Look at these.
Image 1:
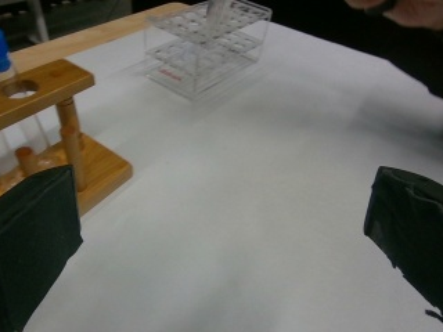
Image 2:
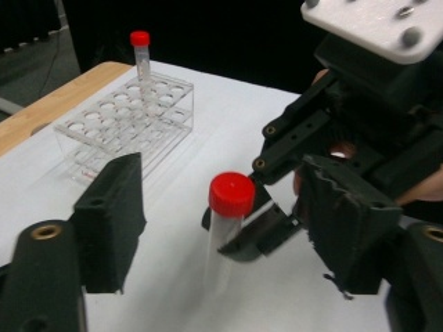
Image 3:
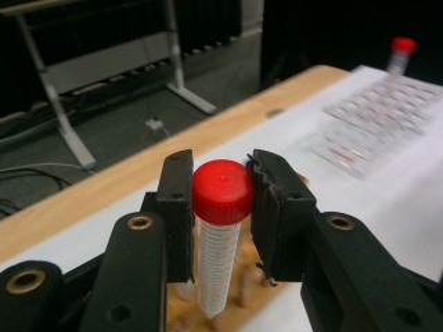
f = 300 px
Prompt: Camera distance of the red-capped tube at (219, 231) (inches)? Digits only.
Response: 3.7

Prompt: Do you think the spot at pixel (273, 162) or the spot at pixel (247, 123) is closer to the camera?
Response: spot at pixel (273, 162)

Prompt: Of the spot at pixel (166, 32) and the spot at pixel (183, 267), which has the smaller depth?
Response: spot at pixel (183, 267)

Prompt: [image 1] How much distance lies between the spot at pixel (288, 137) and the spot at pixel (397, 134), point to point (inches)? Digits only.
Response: 5.4

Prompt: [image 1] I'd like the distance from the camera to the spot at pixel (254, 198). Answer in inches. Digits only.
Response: 10.4

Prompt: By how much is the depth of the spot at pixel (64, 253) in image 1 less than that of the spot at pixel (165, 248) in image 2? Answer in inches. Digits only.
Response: 8.2

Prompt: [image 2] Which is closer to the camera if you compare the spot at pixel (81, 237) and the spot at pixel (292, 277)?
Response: spot at pixel (81, 237)

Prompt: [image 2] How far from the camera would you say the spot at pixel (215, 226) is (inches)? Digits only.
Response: 5.9

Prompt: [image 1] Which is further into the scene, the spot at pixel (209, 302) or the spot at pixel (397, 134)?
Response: spot at pixel (397, 134)

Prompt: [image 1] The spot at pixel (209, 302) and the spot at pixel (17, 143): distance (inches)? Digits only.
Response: 8.8

